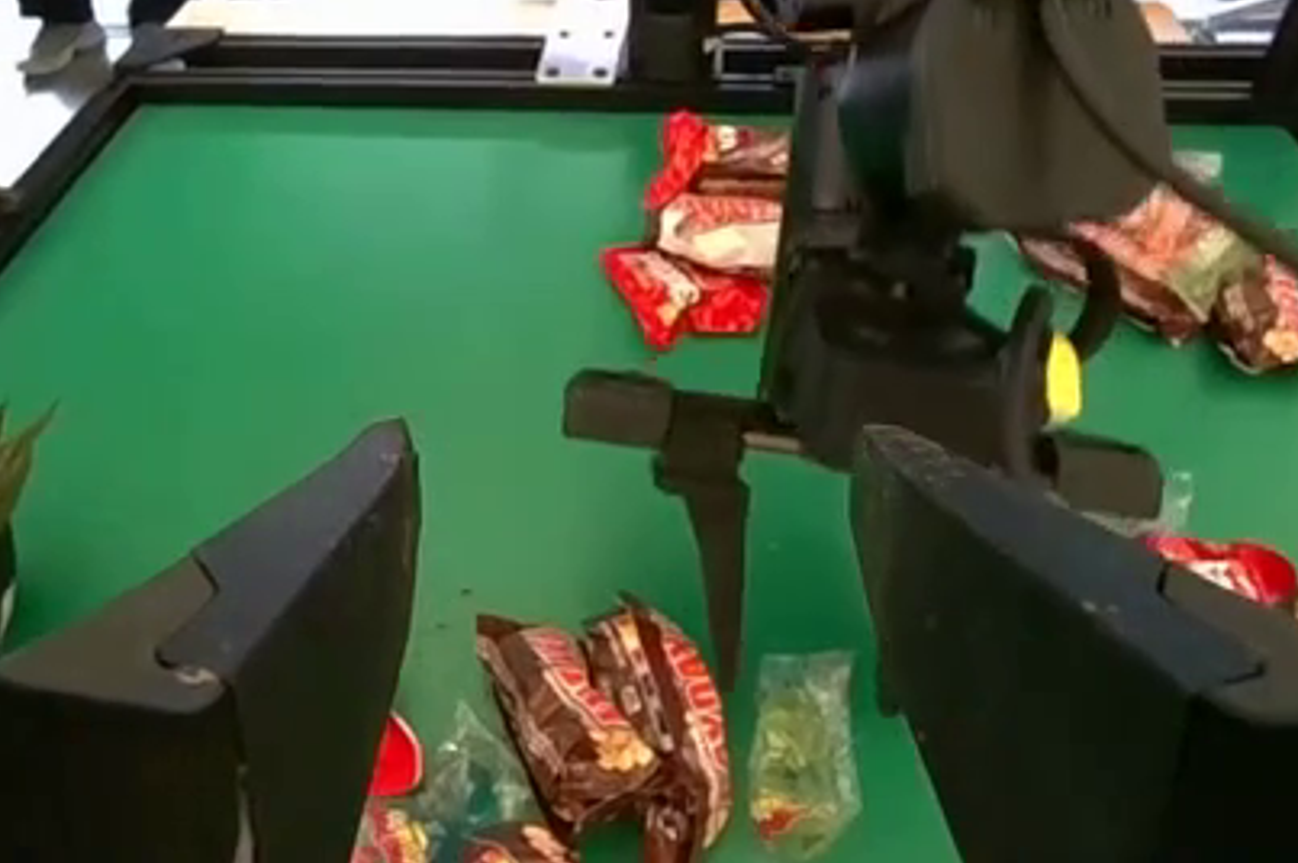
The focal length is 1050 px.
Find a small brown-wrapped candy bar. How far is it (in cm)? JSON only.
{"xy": [591, 761], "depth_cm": 30.9}
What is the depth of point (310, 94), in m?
0.690
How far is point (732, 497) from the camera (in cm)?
32.7
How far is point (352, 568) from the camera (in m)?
0.081
